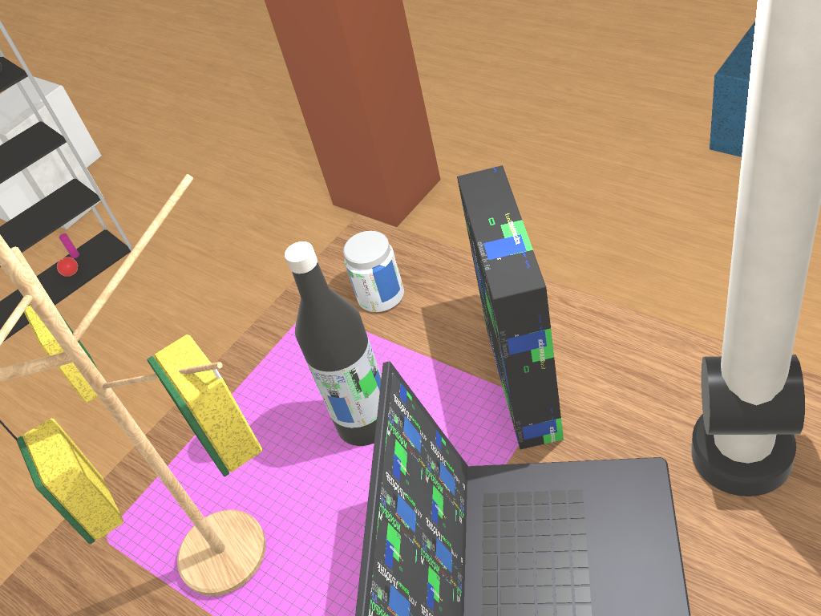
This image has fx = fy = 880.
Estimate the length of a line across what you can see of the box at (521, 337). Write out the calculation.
Real size ≈ 32.7 cm
Edge pixels: (488, 169), (543, 444)
Apparent size = √((543 − 488)² + (444 − 169)²) = 280 px
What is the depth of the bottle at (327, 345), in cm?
97.2
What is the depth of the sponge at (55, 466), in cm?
83.2
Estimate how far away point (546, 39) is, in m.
3.18
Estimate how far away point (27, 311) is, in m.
0.85
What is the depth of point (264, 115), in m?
3.19
